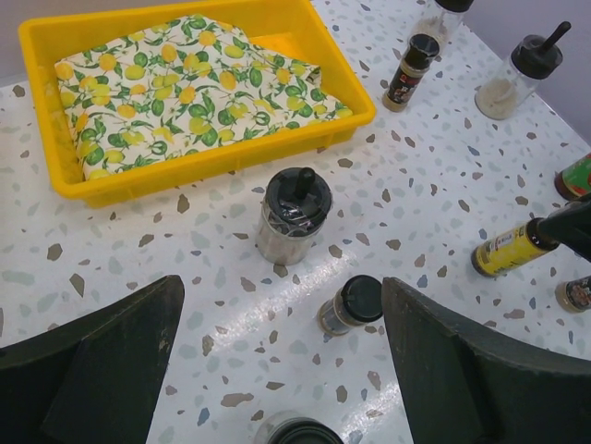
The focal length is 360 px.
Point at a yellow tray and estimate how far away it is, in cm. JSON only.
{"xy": [288, 27], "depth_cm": 56.3}
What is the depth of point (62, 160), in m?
0.360
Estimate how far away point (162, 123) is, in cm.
43.4
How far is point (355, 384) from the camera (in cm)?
37.6
